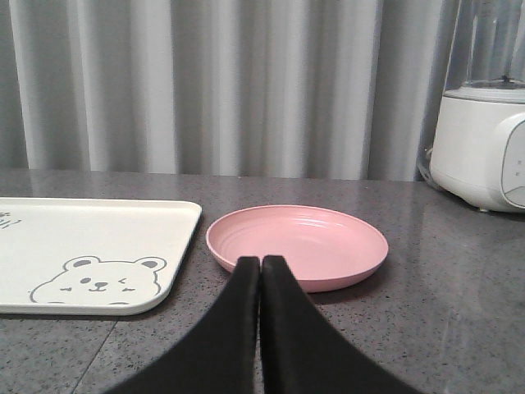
Operator: Still short of the tray at pixel (77, 256) after the jaws advance 0.6 metres straight ahead?
Options: No | Yes
Robot: No
Operator: Looking at the image, is the tray at pixel (77, 256) situated on the gripper's left or right?
Options: left | right
Robot: left
